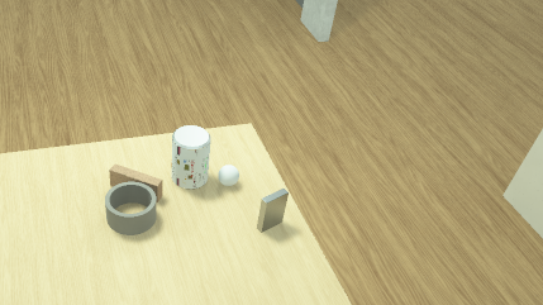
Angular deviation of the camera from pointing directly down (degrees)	52
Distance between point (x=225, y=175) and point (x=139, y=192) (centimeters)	17.4
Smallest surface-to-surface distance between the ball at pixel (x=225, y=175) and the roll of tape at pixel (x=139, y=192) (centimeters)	14.5
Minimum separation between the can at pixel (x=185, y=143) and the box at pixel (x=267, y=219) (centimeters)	14.9
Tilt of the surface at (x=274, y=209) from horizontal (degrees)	90
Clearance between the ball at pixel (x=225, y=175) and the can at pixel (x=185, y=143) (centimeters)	2.1
